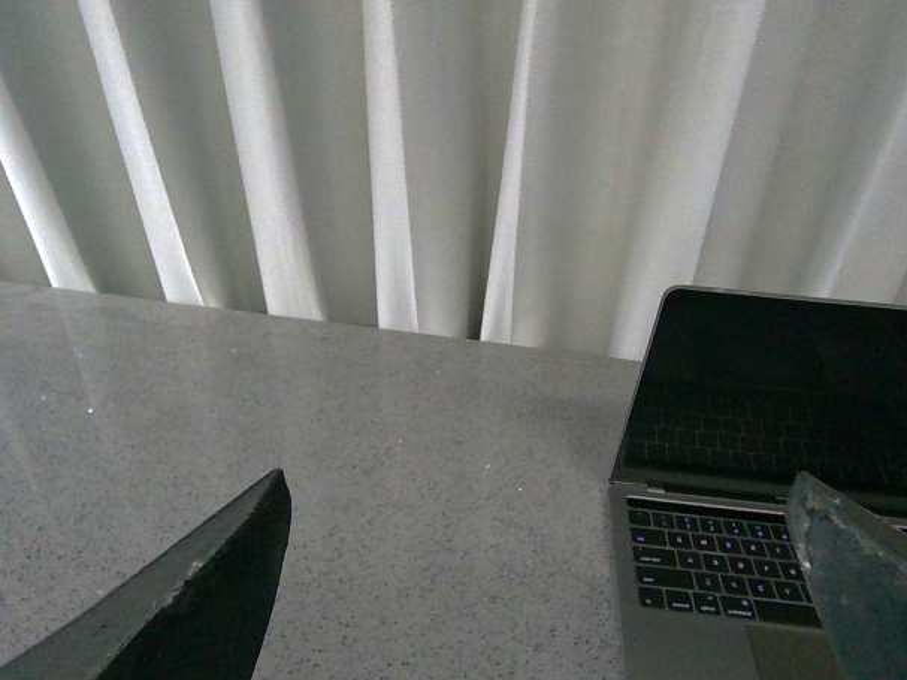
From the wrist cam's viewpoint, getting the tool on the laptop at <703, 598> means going down.
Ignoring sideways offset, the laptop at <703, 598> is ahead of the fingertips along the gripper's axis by two hundred millimetres.
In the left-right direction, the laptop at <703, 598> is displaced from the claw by one hundred forty-nine millimetres to the right.
